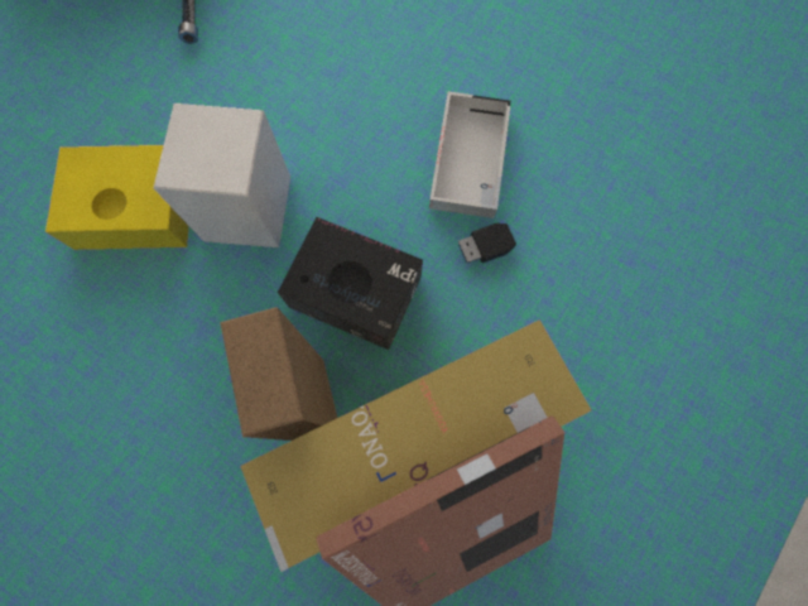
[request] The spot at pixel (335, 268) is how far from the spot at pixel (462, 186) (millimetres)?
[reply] 100 mm
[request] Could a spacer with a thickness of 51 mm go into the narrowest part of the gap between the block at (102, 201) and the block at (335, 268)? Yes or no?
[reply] yes
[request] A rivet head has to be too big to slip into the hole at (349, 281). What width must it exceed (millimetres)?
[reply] 24 mm
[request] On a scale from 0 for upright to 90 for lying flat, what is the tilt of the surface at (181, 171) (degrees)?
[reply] 90 deg
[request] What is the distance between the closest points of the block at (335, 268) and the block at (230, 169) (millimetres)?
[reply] 22 mm
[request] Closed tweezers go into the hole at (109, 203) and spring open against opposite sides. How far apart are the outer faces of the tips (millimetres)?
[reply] 19 mm
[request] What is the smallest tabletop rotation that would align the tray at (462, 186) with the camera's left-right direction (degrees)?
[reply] 81 deg
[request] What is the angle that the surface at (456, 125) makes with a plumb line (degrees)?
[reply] 90 deg
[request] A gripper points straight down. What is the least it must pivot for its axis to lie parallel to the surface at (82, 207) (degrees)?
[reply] 90 deg
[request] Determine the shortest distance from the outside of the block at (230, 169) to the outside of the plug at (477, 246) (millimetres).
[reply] 106 mm
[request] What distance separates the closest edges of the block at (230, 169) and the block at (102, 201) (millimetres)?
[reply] 10 mm
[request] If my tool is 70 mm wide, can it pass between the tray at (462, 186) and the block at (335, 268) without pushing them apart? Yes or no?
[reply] no
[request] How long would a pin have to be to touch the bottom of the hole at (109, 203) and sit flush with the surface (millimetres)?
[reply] 7 mm
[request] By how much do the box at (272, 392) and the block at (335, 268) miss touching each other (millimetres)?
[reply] 20 mm
